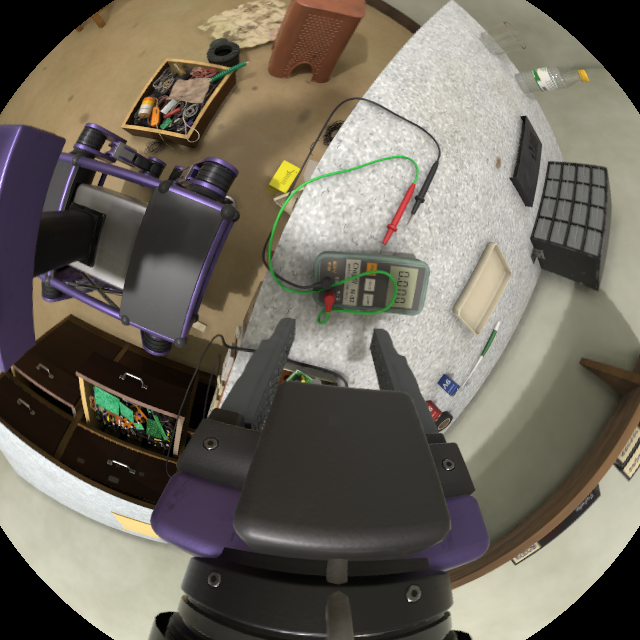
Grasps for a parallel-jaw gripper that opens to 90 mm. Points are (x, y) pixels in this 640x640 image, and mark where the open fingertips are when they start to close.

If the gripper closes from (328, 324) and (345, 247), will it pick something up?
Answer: Yes

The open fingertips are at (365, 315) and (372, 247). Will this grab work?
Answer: Yes

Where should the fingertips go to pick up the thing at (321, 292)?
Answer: [[365, 318], [373, 243]]

